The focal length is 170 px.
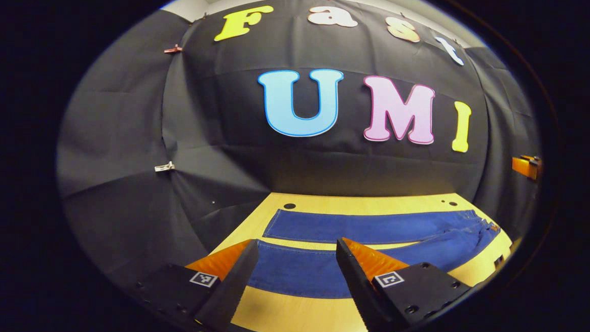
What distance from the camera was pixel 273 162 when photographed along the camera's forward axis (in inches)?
28.09

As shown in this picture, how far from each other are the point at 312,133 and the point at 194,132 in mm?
568

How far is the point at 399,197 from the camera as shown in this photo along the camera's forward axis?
710 millimetres

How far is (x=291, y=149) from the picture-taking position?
67.2 centimetres

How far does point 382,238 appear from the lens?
432 mm

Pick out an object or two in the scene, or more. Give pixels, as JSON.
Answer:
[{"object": "wooden table", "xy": [298, 314]}]

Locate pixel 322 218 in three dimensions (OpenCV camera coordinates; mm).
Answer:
(104, 229, 589)

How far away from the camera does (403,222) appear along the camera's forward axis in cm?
49.9

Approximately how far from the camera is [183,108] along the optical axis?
0.629m

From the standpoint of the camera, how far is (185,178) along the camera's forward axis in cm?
74.0

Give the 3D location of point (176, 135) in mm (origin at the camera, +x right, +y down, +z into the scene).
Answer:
(-622, -183, 674)

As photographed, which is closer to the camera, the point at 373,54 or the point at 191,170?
the point at 373,54

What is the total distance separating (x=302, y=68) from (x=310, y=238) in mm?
684

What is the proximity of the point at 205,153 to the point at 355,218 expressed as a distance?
30.39 inches

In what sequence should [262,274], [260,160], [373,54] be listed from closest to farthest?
[262,274] → [373,54] → [260,160]

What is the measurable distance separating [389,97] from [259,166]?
0.651m

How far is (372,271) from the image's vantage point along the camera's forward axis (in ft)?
0.248

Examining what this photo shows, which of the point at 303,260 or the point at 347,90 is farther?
the point at 347,90
